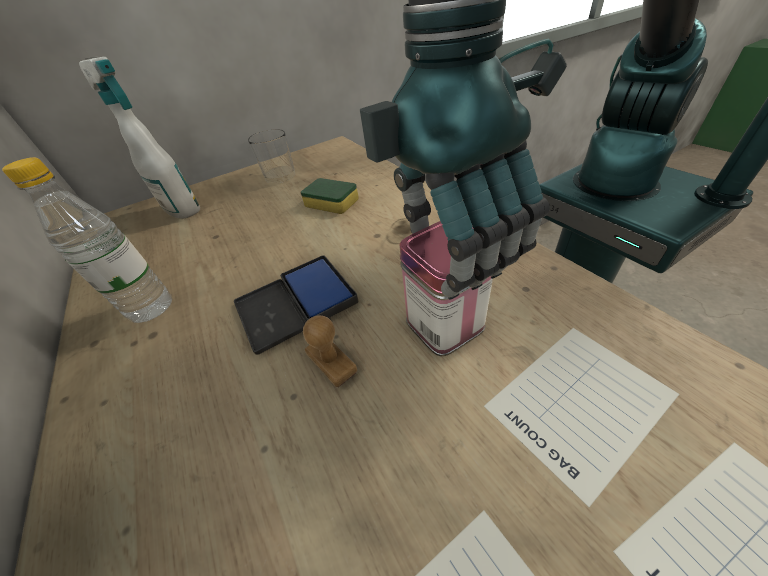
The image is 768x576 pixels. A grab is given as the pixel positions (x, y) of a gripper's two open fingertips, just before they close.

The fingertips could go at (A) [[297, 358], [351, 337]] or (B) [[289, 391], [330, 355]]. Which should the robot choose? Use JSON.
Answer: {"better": "A", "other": "finger_hits_object"}

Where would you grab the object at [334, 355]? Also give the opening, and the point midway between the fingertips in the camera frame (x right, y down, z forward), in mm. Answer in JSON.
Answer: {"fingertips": [[301, 356], [342, 326]], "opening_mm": 52, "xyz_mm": [-64, 55, 334]}

